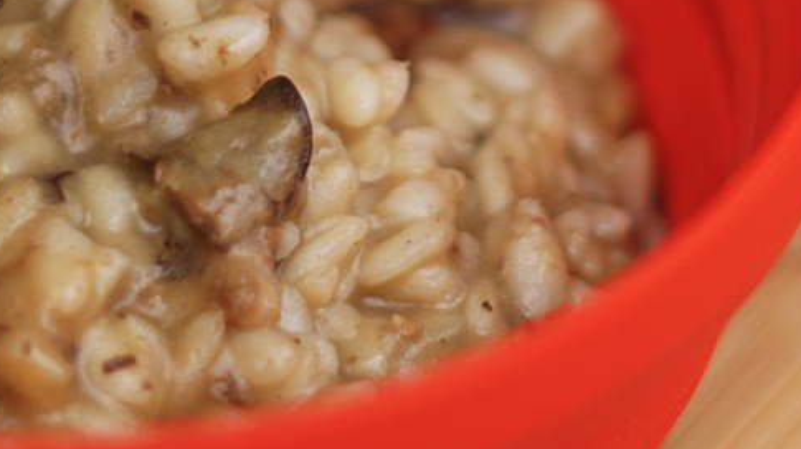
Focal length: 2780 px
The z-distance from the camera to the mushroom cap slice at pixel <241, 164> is 219 mm.
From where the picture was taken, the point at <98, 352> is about 210 mm away.
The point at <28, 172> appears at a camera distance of 221 mm.
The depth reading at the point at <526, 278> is 229 mm.
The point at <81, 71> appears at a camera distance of 224 mm.
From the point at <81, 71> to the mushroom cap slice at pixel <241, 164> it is 16 mm.
